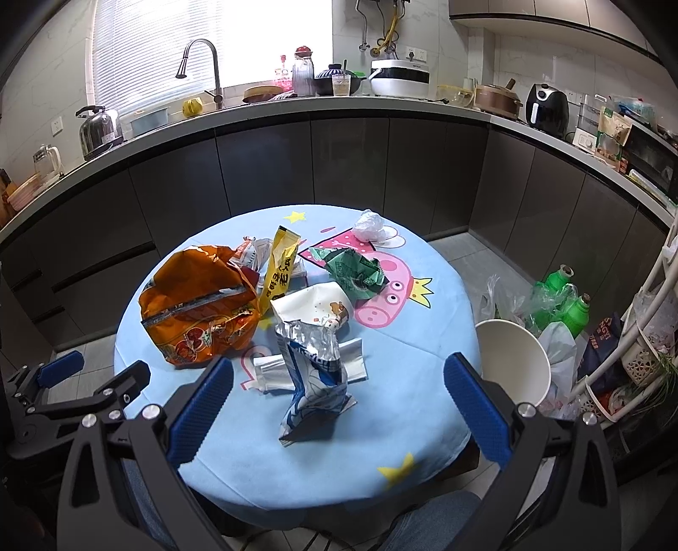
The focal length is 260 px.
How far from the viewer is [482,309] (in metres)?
0.976

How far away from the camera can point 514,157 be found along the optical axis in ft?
3.379

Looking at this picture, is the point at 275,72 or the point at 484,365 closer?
the point at 484,365

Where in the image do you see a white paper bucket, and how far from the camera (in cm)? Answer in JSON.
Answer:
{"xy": [513, 360], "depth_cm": 44.7}

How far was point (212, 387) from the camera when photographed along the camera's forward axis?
9.0 centimetres

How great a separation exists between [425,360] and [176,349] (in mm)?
293

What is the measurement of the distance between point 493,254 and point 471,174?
49.9cm

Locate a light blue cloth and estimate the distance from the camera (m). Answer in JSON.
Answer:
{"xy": [406, 428], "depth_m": 0.223}

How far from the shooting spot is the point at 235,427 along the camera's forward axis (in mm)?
223

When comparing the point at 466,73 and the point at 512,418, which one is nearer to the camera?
the point at 512,418

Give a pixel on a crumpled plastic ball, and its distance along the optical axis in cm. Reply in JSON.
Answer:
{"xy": [368, 226], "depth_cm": 44.0}

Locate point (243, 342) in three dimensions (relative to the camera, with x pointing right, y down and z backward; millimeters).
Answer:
(-105, 65, -265)

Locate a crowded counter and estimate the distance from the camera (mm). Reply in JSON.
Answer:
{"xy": [339, 106], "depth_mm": 794}

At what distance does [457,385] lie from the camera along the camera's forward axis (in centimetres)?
9.5

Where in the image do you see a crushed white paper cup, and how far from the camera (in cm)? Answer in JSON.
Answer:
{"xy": [313, 307], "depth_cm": 29.7}

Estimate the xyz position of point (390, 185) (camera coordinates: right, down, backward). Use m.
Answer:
(0.226, -0.439, -1.108)

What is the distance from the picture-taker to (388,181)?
43.12 inches

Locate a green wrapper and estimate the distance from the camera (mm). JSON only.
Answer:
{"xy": [356, 271], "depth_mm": 359}

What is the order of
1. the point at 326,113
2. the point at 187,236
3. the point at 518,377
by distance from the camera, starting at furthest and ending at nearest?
the point at 187,236 → the point at 326,113 → the point at 518,377

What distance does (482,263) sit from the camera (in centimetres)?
132.6

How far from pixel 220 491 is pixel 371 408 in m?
0.178

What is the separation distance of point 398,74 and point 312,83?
0.412 meters

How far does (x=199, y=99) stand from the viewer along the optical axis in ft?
2.950
